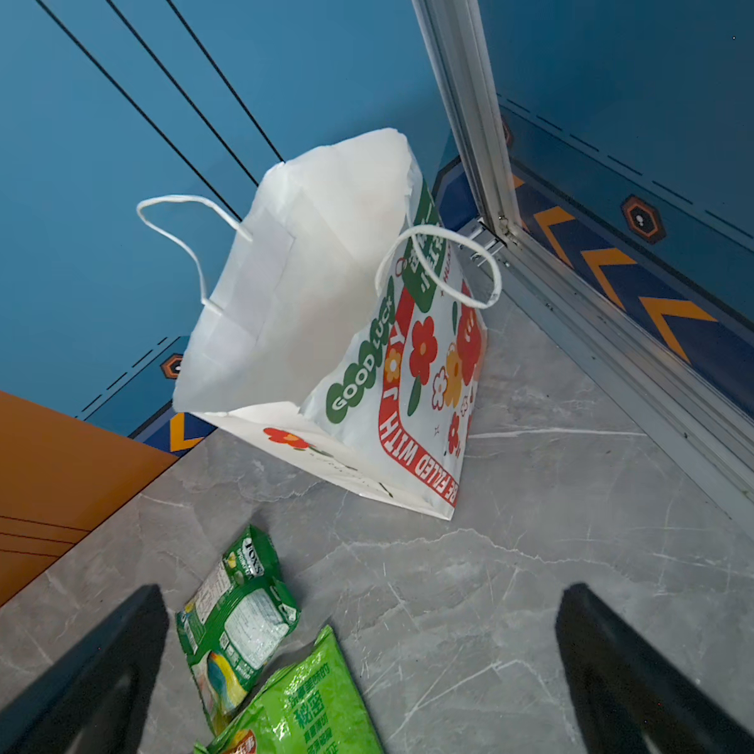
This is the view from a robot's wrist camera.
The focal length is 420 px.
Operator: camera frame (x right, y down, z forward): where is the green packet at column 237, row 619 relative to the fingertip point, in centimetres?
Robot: (-12.9, 20.3, 35.5)
